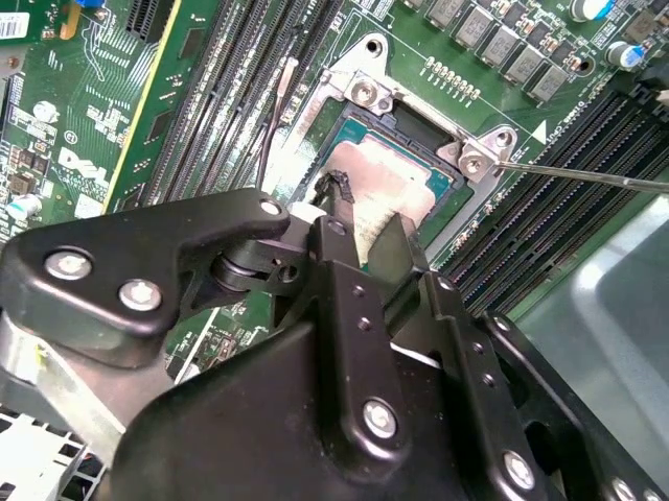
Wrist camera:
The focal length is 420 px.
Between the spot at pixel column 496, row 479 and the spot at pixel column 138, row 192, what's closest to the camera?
The spot at pixel column 496, row 479.
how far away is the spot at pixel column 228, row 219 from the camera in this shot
Approximately 0.10 metres.
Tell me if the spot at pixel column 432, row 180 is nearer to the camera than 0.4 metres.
Yep.
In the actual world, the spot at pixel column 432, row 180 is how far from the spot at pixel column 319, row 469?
Approximately 0.12 metres.
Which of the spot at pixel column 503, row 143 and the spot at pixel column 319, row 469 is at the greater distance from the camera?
The spot at pixel column 503, row 143.
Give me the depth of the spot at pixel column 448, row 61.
Approximately 0.14 metres.
